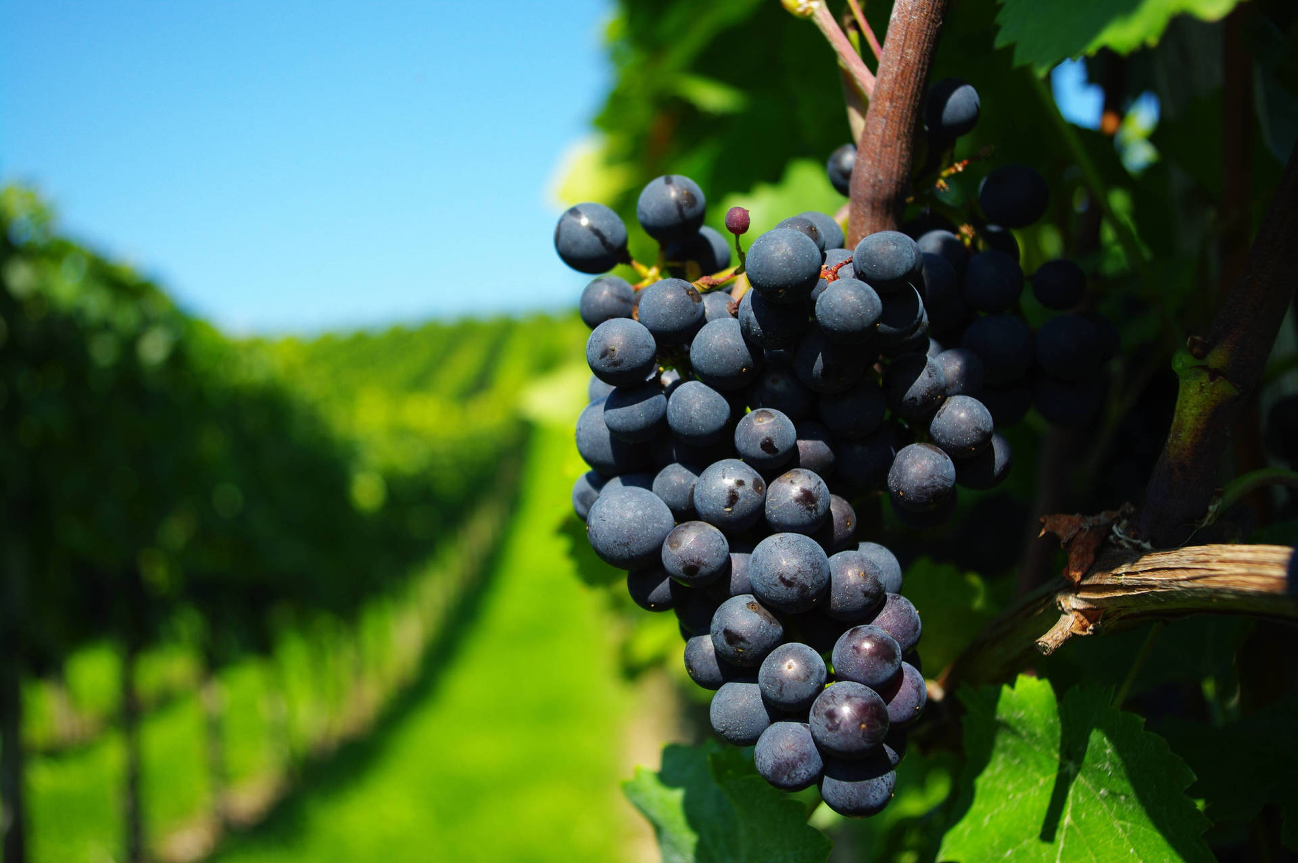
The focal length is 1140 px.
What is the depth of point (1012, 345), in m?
0.22
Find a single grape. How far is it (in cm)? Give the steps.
Position in the image: (629, 527)
Edges: (587, 531), (674, 523)
Size in pixels = √((674 − 587)² + (531 − 523)²) = 87 px
True size ≈ 1.6 cm
Depth = focal length × true size ÷ size in pixels = 1140 × 1.6 ÷ 87 = 21.0 cm
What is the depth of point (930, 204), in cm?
23.1
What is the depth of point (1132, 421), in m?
0.29
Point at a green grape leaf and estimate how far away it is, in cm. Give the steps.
Position in the image: (1067, 782)
Edges: (969, 757), (1207, 822)
Size in pixels = √((1207 − 969)² + (822 − 757)²) = 247 px
True size ≈ 4.7 cm
Depth = focal length × true size ÷ size in pixels = 1140 × 4.7 ÷ 247 = 21.7 cm
